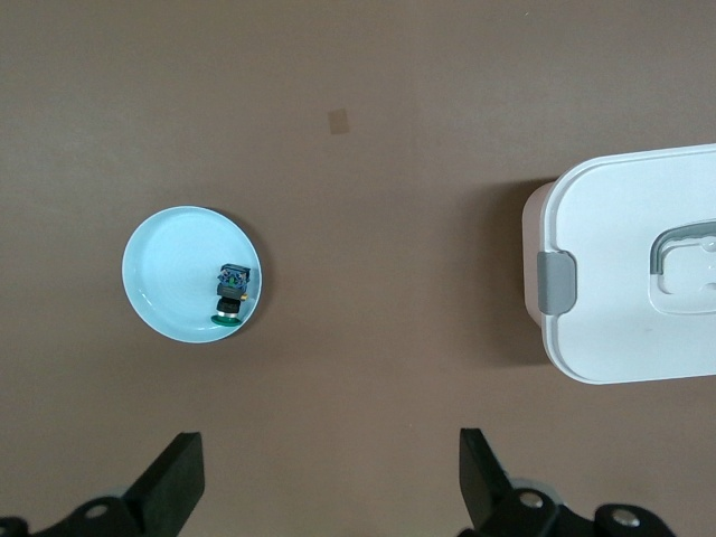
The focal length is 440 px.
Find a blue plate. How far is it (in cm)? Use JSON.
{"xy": [180, 246], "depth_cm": 58.0}
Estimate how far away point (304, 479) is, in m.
0.648
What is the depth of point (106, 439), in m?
0.637
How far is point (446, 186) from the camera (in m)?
0.564
